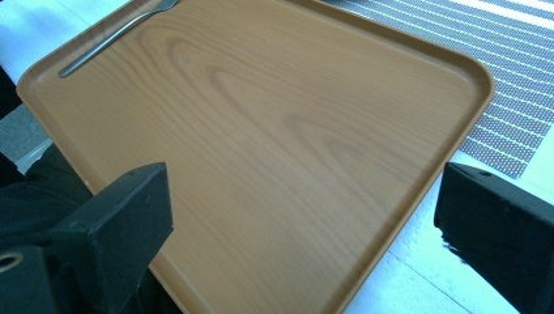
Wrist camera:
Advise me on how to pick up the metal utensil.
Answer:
Close the fingers across its narrow handle and lift it gently so that it doesn't slip or scrape the surface beneath it.
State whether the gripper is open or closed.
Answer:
Open.
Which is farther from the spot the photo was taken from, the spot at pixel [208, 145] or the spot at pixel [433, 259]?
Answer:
Farther: the spot at pixel [208, 145]
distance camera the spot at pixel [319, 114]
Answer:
It's roughly 22.5cm from the lens.
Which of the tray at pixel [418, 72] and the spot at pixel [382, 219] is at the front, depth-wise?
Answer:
The nearer one is the spot at pixel [382, 219].
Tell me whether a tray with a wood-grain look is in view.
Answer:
Yes, it is.
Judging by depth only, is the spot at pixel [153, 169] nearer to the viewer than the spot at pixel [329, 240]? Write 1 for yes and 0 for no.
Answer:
1
